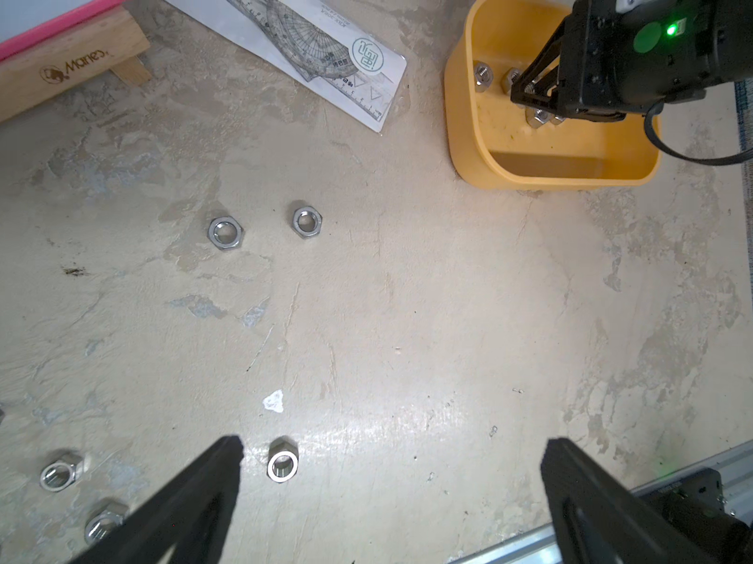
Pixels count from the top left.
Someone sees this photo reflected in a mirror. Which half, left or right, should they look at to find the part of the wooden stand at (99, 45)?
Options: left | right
right

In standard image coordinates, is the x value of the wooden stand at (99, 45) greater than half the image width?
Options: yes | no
no

